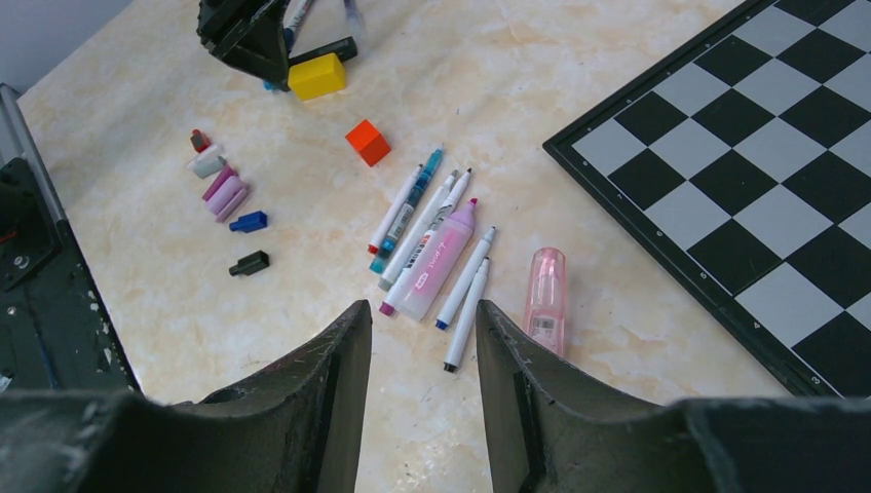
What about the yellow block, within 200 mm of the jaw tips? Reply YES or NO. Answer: NO.
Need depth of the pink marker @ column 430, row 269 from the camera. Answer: Approximately 323 mm.
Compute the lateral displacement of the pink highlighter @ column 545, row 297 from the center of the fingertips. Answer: Roughly 73 mm right for the pink highlighter @ column 545, row 297.
